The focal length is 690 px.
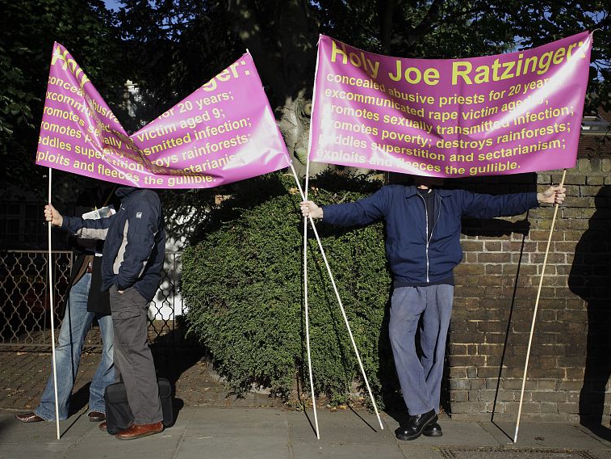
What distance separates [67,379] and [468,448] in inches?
124

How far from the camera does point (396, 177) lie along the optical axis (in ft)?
19.9

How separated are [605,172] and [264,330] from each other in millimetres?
3147

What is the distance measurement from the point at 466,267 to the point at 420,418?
1.30 metres

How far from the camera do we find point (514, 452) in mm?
4953

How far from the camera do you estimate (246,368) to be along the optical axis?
5.85 meters

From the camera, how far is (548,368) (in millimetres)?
5738

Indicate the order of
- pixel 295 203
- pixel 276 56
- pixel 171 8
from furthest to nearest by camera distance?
pixel 171 8 > pixel 276 56 > pixel 295 203

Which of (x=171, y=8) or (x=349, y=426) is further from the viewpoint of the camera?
(x=171, y=8)

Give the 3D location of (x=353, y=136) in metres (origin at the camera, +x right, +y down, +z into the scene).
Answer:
(0.37, -0.72, 5.35)

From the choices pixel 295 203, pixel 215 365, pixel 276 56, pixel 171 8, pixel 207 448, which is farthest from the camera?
pixel 171 8

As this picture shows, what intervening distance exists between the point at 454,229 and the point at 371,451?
178 cm

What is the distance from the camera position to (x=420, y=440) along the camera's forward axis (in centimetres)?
521

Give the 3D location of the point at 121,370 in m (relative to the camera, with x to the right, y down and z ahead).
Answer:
(-1.37, 1.05, 5.15)

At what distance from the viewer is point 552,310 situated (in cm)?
575

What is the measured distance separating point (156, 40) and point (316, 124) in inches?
358

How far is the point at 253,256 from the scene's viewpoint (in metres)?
5.84

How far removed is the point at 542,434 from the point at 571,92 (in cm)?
263

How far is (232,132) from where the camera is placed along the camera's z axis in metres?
5.45

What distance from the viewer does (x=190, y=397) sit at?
643 cm

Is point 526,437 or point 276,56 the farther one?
point 276,56

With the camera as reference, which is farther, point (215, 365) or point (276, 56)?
point (276, 56)

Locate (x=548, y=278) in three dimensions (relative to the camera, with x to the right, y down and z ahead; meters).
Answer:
(2.02, 0.41, 5.77)
